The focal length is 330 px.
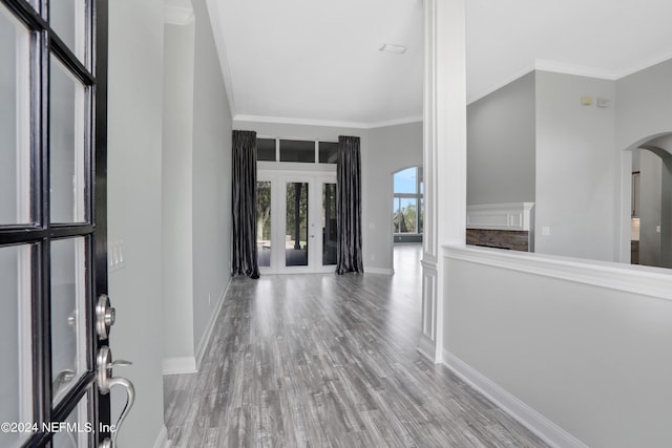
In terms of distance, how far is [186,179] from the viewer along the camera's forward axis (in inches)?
97.3

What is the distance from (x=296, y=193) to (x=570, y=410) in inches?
236

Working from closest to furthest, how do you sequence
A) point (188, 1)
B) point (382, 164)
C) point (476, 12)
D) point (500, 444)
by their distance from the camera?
point (500, 444)
point (188, 1)
point (476, 12)
point (382, 164)

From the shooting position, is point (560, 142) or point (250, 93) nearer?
point (560, 142)

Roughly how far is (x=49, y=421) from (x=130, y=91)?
3.73ft

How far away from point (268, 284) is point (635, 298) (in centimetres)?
517

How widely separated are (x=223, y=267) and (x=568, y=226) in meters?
4.90

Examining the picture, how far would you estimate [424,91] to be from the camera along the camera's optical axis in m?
2.97

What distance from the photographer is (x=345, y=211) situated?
6.99m

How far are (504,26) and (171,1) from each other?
11.1ft

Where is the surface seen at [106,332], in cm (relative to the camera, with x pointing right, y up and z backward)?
(-51, -24, -74)

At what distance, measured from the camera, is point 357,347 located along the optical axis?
3.03m

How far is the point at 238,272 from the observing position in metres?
6.61

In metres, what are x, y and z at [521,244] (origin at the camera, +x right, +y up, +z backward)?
(2.54, -0.29, -4.57)

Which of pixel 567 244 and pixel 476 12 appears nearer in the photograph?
pixel 476 12

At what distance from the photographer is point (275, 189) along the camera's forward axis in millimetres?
6969

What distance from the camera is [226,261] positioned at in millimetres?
5422

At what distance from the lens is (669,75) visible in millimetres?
4188

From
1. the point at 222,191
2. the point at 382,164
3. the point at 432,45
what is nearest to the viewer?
the point at 432,45

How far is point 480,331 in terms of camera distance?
2322mm

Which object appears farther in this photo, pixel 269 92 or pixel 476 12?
pixel 269 92

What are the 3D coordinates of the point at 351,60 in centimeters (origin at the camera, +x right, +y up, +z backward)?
(20, 217, -442)

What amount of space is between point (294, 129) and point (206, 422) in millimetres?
5963
